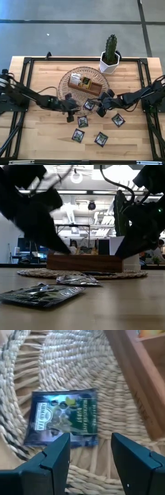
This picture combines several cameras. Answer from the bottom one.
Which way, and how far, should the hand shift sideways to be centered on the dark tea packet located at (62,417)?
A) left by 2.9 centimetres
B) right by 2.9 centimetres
A) left by 2.9 centimetres
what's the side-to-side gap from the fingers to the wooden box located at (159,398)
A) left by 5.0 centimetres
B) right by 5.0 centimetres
B) right by 5.0 centimetres
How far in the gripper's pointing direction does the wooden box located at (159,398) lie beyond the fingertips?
1.4 centimetres.
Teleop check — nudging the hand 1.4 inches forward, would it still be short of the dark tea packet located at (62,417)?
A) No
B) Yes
B) Yes
